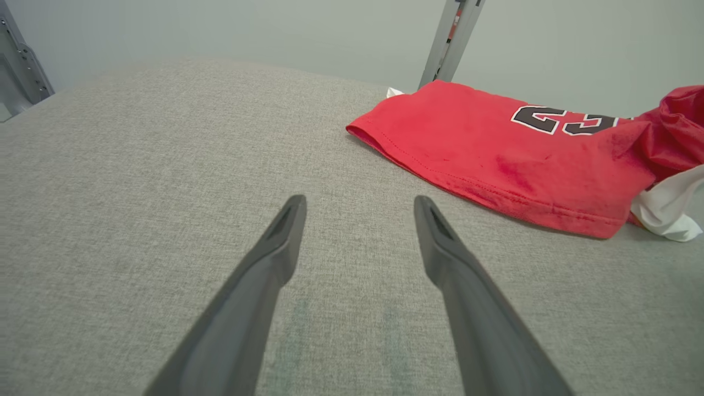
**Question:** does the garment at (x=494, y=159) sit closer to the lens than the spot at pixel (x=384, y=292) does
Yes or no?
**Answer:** No

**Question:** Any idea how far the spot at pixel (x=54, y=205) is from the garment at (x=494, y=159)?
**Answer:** Looks like 327 mm.

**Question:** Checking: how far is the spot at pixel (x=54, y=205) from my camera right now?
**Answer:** 159 mm, roughly.

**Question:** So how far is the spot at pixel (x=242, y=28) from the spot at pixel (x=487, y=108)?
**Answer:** It comes to 560 mm.

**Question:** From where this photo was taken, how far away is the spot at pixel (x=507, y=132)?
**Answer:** 272 mm, roughly.

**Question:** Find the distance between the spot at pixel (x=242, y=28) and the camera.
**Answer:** Its depth is about 591 mm.

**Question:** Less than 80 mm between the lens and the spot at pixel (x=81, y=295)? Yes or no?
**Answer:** No

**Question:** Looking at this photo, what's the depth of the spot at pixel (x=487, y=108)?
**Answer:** The depth is 304 mm.

